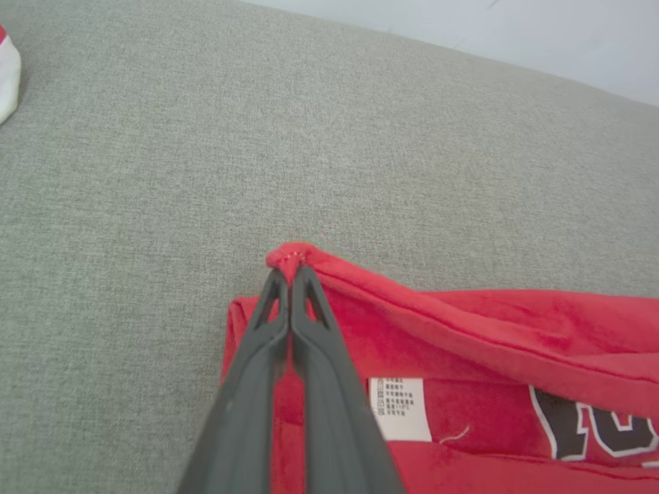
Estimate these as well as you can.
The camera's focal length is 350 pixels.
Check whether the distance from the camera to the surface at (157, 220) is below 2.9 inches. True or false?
False

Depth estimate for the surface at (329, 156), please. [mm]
I'd estimate 203 millimetres.

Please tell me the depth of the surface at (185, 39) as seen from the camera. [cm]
The surface at (185, 39) sits about 22 centimetres away.

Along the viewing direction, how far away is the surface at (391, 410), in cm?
Depth: 15 centimetres.

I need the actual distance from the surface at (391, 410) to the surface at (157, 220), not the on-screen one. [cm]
They're about 13 centimetres apart.

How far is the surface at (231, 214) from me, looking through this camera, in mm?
The depth is 165 millimetres.

